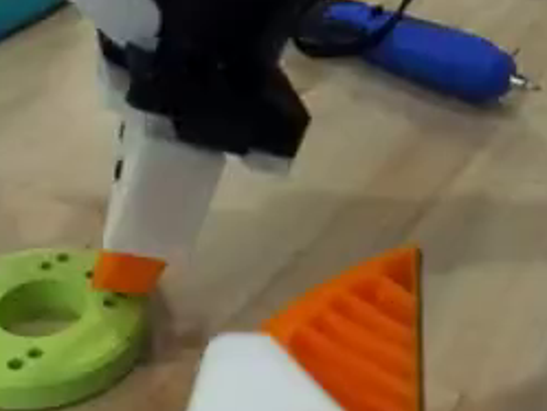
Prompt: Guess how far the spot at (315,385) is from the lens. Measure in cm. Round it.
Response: 14

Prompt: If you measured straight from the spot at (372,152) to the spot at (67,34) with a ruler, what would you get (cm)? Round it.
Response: 26

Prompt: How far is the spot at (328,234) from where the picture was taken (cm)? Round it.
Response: 46

